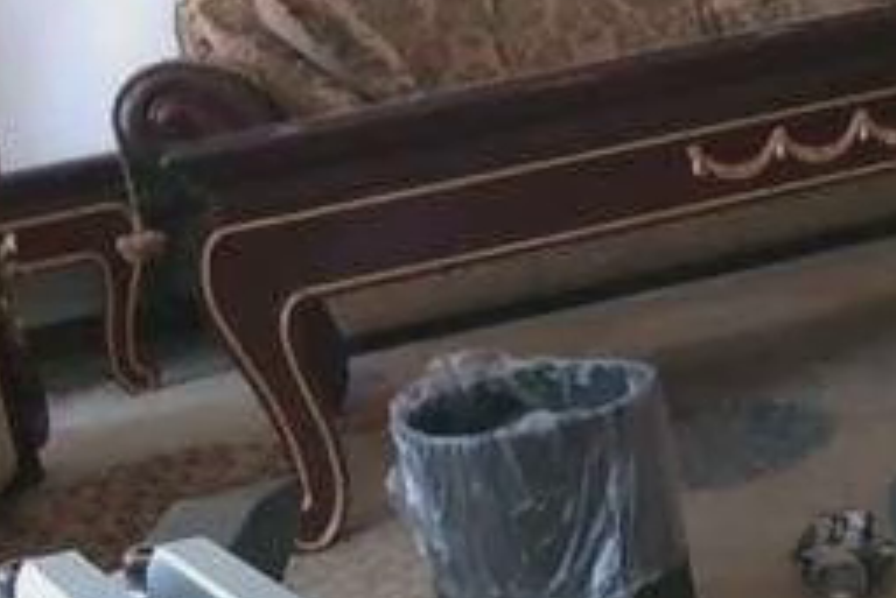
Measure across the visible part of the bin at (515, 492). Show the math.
Real size ≈ 22.7 cm
Endpoints: (396, 498), (679, 484)
Size in pixels = √((679 - 396)² + (498 - 484)²) = 283 px
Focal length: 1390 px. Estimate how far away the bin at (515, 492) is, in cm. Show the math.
Distance from the camera = focal length × real size / size in pixels = 1390 × 22.7 / 283 = 111.5 cm
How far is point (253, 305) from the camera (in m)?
1.64
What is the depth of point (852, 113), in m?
1.73
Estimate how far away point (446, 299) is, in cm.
278.6
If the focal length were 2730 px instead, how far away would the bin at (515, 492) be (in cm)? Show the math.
Distance from the camera = focal length × real size / size in pixels = 2730 × 22.7 / 283 = 219.0 cm
